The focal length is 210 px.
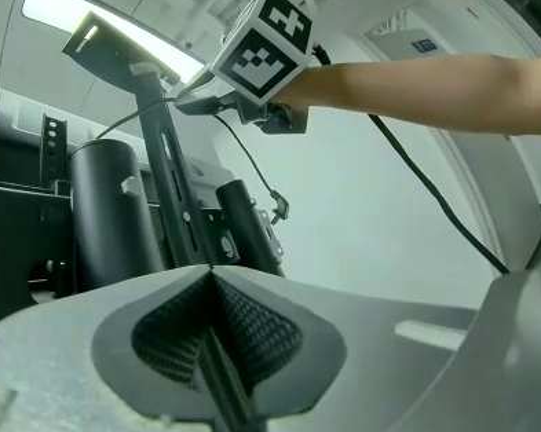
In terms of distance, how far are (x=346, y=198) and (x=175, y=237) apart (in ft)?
4.24

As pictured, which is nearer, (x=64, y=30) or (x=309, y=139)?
(x=64, y=30)

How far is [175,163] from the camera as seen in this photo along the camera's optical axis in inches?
9.50

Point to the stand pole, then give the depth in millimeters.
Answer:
[170,175], 217 millimeters

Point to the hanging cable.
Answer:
(424,178)

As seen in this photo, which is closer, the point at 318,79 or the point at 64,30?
the point at 318,79

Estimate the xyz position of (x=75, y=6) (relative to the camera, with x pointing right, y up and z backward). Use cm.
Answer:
(-71.3, 80.6, -29.7)

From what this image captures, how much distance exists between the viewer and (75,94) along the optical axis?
914 millimetres

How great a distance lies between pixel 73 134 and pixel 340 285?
1530 mm

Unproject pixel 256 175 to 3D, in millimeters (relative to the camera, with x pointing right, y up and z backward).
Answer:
(-99, 308, -1589)

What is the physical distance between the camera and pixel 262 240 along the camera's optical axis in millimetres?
300

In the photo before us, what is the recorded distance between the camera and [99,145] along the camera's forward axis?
0.320 ft

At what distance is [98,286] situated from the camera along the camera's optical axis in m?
0.09

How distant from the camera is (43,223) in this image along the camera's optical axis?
0.267 ft

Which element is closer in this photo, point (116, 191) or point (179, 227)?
point (116, 191)

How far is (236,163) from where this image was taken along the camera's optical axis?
5.432ft

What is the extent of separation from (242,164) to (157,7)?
130.1 cm

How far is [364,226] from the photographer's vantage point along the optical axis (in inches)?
52.05

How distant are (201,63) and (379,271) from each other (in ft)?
5.45
